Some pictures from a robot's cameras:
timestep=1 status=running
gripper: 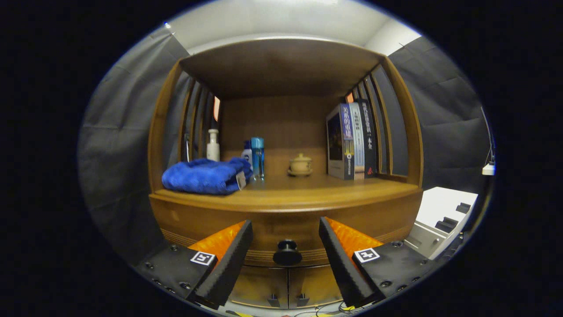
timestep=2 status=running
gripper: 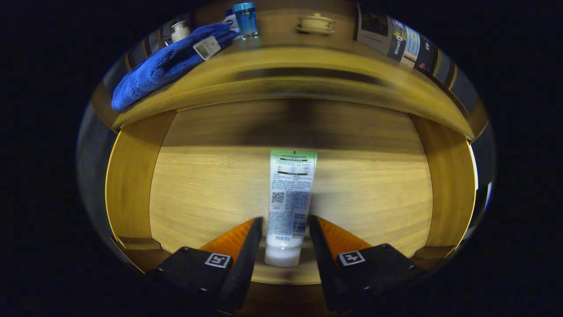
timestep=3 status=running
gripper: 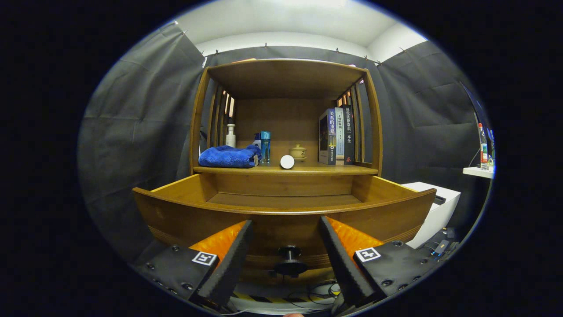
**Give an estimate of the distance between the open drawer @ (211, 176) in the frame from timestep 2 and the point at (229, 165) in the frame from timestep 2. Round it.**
Roughly 3 cm

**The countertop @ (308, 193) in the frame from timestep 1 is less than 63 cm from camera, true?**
Yes

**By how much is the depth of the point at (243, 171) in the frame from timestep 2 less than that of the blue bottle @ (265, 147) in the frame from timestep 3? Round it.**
45 cm

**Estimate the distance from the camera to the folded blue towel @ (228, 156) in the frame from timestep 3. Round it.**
Roughly 39 cm

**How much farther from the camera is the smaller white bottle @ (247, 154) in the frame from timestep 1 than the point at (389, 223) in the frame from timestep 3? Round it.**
33 cm

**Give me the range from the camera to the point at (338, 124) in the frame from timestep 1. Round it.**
Roughly 41 cm

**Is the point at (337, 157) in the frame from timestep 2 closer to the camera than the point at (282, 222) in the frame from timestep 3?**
No

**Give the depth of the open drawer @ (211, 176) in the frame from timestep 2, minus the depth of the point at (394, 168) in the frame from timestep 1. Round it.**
-13 cm

